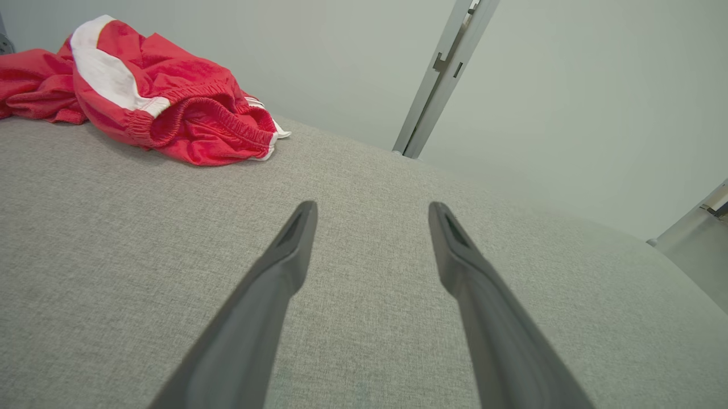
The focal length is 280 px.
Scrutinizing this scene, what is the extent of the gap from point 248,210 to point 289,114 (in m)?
0.513

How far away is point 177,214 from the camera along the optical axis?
0.715 ft

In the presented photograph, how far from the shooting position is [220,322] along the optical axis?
0.200 feet

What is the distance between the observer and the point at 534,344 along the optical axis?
5.7 cm

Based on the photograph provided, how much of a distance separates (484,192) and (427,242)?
200 mm

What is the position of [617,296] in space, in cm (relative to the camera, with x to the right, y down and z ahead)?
(30.8, 12.2, 32.4)

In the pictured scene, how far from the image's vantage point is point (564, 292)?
0.294 meters

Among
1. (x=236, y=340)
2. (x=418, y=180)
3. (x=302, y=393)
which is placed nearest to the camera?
(x=236, y=340)

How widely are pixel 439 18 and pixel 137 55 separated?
54.3cm

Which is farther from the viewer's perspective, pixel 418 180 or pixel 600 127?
pixel 600 127

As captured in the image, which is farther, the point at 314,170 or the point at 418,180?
the point at 418,180

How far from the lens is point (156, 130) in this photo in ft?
0.803

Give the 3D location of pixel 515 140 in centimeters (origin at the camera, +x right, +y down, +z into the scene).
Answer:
(40.2, -14.8, 73.4)

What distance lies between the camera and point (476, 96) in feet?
2.199

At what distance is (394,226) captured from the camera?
28.8 cm

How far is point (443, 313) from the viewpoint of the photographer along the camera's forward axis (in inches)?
8.88

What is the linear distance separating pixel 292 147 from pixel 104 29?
0.232 m

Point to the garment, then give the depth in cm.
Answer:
[153,94], 24.7 cm
